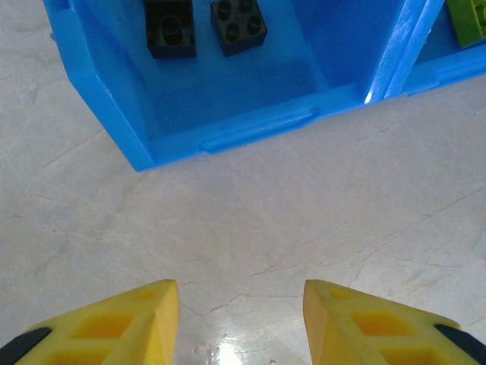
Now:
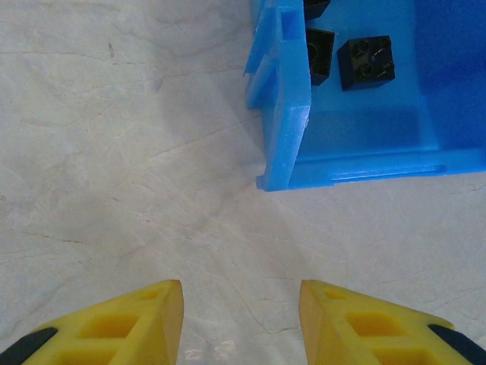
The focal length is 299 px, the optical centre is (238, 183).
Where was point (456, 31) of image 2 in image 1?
out of view
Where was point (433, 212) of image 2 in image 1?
[343, 162]
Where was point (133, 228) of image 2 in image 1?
[41, 240]
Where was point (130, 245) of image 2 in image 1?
[42, 257]
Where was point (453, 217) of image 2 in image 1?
[366, 163]
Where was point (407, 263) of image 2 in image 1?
[327, 219]
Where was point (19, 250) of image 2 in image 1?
out of view
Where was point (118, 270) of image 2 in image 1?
[36, 283]
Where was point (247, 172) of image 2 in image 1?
hidden
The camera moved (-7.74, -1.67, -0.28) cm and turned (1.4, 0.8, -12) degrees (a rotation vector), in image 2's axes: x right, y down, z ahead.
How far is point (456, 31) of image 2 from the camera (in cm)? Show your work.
Match in image 1: out of view, so can't triangulate
Depth by eye ≈ 20.0 cm
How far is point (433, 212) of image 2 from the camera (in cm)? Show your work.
Match in image 1: (343, 162)
Lens distortion: small
With the camera's turn undone = (343, 162) rotated by (-1.4, -0.8, 12) degrees = (340, 191)
Parallax in x = 340 - 433 = -93 px
Pixels from centre = 340 - 238 = 102 px
Depth = (focal length * move right - pixels from centre * move ahead) / parallax = (299 * (-7.74) - 102 * (-0.28)) / (-93) = (-2314.26 - (-28.56)) / (-93) = -2285.7 / (-93) = 24.6 cm
